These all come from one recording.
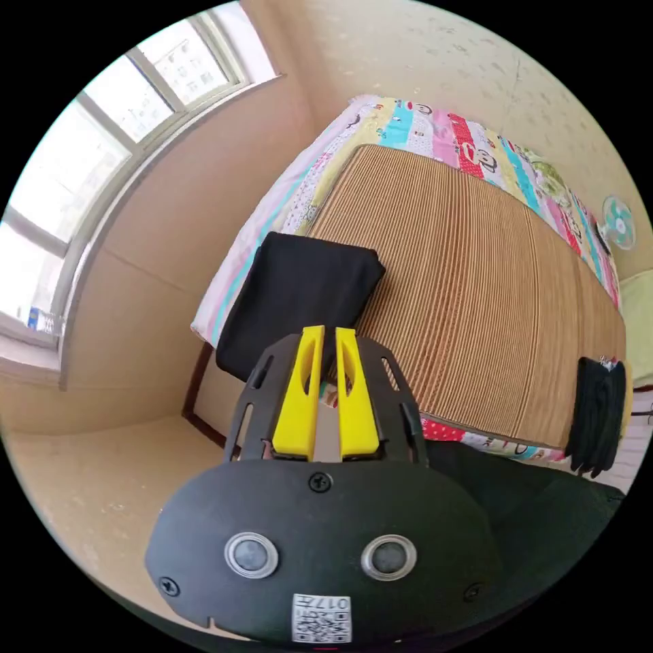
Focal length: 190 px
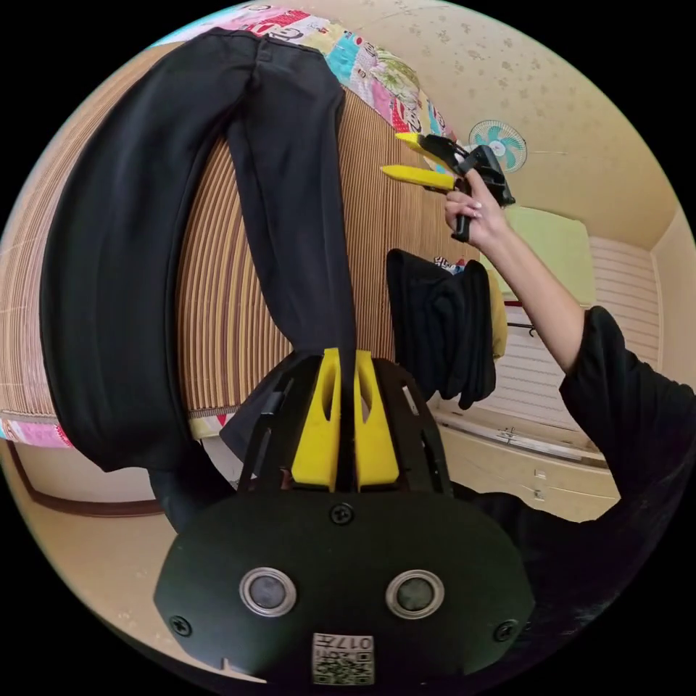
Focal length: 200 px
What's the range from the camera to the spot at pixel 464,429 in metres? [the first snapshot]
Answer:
0.335 meters.
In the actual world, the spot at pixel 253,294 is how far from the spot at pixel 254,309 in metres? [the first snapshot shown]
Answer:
0.035 meters.
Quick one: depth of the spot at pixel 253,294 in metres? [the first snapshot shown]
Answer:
0.425 meters.
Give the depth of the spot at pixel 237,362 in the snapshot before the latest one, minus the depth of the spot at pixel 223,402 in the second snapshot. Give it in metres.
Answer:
0.055 meters.
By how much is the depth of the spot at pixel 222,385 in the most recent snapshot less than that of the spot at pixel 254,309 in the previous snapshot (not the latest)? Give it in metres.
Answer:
0.068 meters.
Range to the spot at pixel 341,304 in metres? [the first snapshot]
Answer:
0.365 meters.
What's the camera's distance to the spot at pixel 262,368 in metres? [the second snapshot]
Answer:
0.408 meters.
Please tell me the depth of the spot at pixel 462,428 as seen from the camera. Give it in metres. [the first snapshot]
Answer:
0.338 meters.
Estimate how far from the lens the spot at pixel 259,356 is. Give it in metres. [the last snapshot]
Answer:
0.400 meters.
